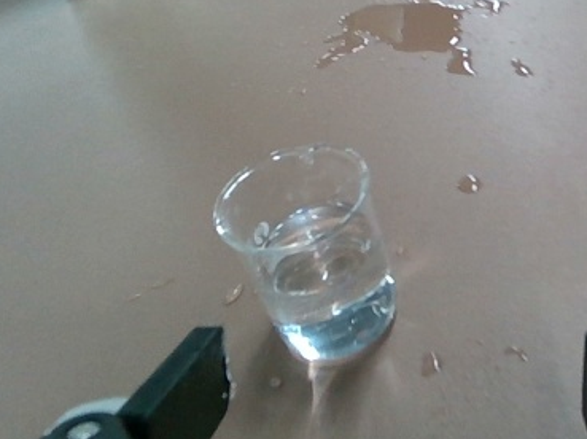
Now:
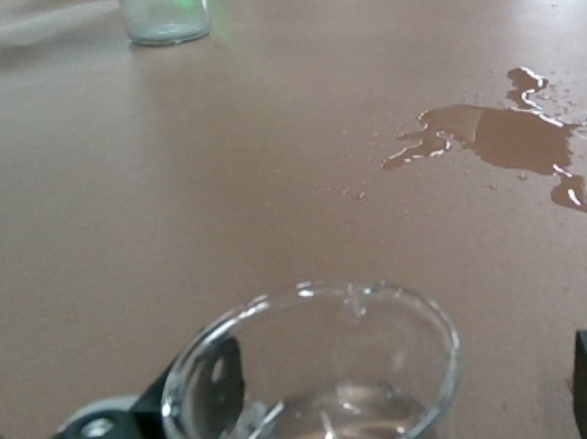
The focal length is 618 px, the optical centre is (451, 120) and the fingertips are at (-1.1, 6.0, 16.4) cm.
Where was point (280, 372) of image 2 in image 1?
[271, 206]
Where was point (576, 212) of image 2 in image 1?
[464, 76]
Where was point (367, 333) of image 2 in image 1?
[316, 173]
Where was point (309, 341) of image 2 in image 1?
[283, 184]
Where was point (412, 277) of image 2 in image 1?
[349, 141]
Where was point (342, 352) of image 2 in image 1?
[304, 187]
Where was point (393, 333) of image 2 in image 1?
[331, 170]
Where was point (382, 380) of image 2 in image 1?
[330, 200]
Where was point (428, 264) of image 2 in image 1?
[359, 132]
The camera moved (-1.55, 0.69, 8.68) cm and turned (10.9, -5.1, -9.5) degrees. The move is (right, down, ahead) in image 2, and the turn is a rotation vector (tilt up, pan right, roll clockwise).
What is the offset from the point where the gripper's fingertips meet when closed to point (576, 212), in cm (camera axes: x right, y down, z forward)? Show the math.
Match in image 1: (464, 76)
Lens distortion: small
Corrected for the turn = (464, 76) rotated by (-10.9, 5.1, 9.5) degrees = (517, 201)
Disparity in x = 517 - 576 = -59 px
Pixels from centre = 517 - 451 = 66 px
Depth = (focal length * move right - pixels from centre * move ahead) / disparity = (618 * (-1.55) - 66 * 8.68) / (-59) = (-957.9 - 572.88) / (-59) = -1530.78 / (-59) = 25.9 cm
Right of the camera = (x - centre x) * depth / focal length = (576 - 451) * 25.9 / 618 = 5.2 cm
Down from the camera = (y - centre y) * depth / focal length = (212 - 120) * 25.9 / 618 = 3.9 cm
From the fingertips = (right, down, depth) - fingertips = (5.2, 3.9, 25.9) - (-1.1, 6.0, 16.4) = (6.3, -2.1, 9.5) cm
Between the fingers? no
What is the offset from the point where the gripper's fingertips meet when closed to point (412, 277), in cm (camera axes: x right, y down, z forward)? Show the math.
Match in image 1: (349, 141)
Lens distortion: small
Corrected for the turn = (349, 141) rotated by (-10.9, 5.1, 9.5) degrees = (391, 247)
Disparity in y = 247 - 277 = -30 px
Pixels from centre = 247 - 120 = 127 px
Depth = (focal length * move down - pixels from centre * move ahead) / disparity = (618 * 0.69 - 127 * 8.68) / (-30) = (426.42 - 1102.36) / (-30) = -675.94 / (-30) = 22.5 cm
Right of the camera = (x - centre x) * depth / focal length = (412 - 451) * 22.5 / 618 = -1.4 cm
Down from the camera = (y - centre y) * depth / focal length = (277 - 120) * 22.5 / 618 = 5.7 cm
From the fingertips = (right, down, depth) - fingertips = (-1.4, 5.7, 22.5) - (-1.1, 6.0, 16.4) = (-0.3, -0.3, 6.1) cm
Between the fingers? no
